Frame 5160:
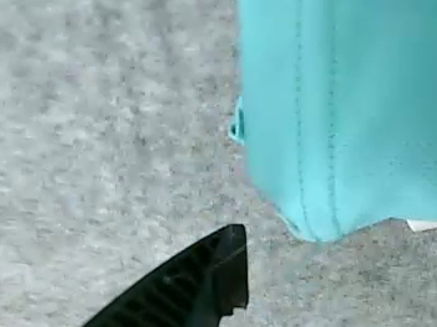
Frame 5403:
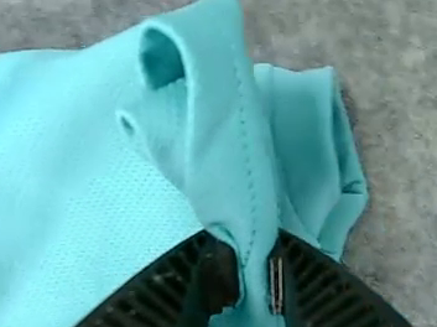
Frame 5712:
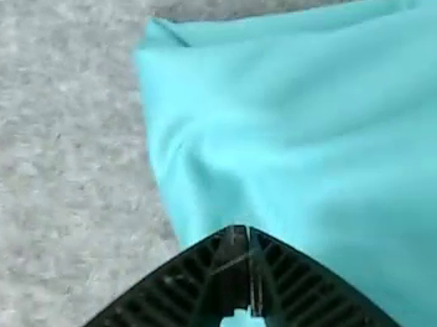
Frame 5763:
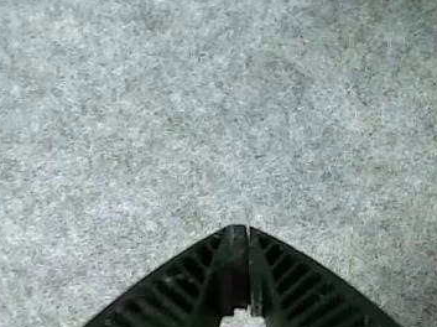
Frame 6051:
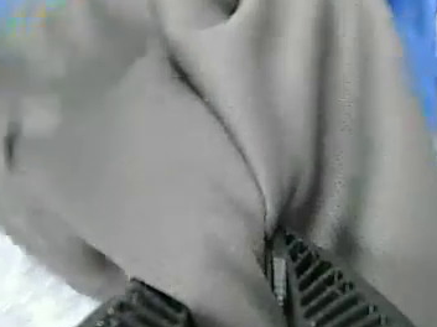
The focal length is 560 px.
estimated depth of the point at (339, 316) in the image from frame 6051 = 96 millimeters
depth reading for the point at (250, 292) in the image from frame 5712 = 120 millimeters
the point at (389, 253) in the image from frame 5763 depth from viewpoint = 199 millimeters
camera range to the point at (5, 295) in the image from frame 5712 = 198 millimeters
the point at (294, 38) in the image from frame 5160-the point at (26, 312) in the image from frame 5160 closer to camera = the point at (294, 38) in the image from frame 5160
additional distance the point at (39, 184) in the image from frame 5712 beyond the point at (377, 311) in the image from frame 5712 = 93 millimeters
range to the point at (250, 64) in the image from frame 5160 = 118 millimeters
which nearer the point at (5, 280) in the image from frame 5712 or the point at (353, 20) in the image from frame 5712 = the point at (353, 20) in the image from frame 5712
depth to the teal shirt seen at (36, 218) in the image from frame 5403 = 157 millimeters
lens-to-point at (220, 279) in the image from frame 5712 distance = 115 millimeters
